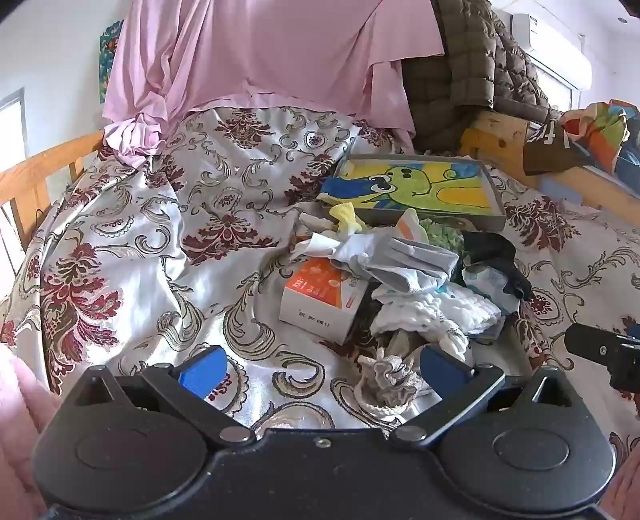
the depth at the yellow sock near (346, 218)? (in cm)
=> 34.8 centimeters or so.
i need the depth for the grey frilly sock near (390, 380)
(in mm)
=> 197 millimeters, roughly.
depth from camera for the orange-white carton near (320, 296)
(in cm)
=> Looks like 26.8 centimeters.
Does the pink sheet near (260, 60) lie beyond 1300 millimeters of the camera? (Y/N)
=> N
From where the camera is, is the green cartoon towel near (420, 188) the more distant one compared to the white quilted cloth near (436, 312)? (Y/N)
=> Y
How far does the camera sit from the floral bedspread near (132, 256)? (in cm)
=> Looks like 27.2 centimeters.
